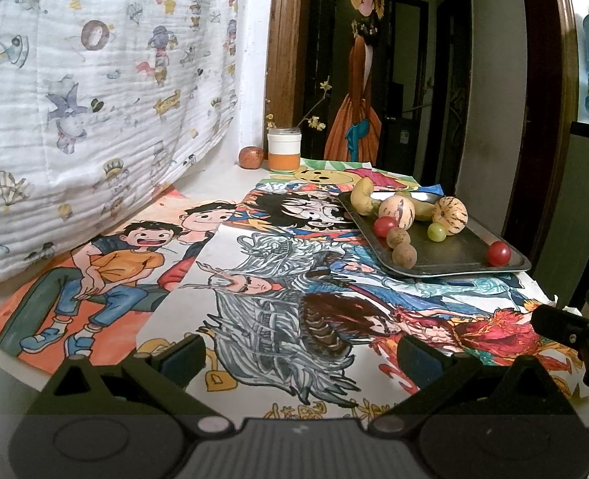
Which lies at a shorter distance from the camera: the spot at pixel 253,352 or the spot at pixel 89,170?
The spot at pixel 253,352

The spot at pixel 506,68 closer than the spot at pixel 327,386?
No

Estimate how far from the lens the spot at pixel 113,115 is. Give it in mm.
About 261 millimeters

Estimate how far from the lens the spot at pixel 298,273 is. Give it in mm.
About 276 millimeters

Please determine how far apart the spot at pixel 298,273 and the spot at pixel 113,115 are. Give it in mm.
About 260 millimeters

